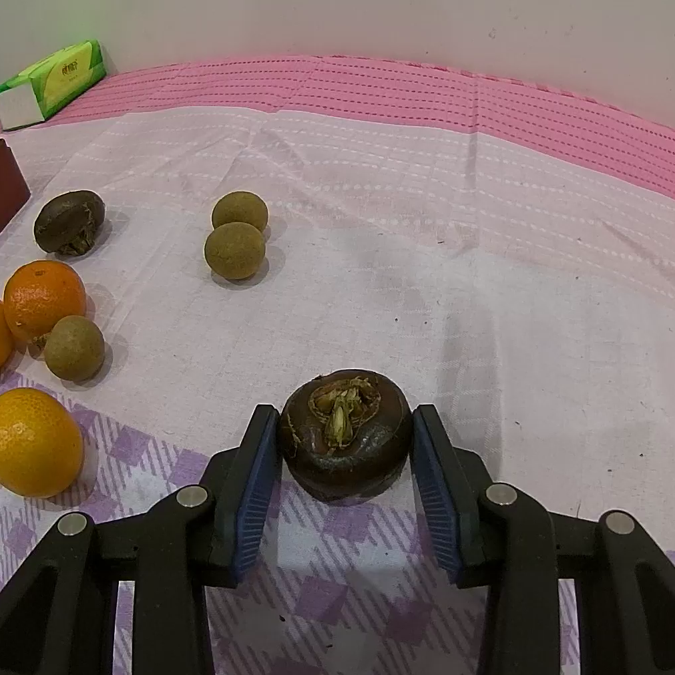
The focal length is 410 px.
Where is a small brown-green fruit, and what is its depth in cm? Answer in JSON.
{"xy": [232, 248], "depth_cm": 15.7}
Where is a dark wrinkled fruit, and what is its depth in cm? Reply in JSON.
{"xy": [347, 422], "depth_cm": 10.6}
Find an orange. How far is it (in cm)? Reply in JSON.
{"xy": [29, 437], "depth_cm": 9.2}
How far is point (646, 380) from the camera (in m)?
0.13
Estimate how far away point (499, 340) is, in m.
0.15
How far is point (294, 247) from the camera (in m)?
0.18
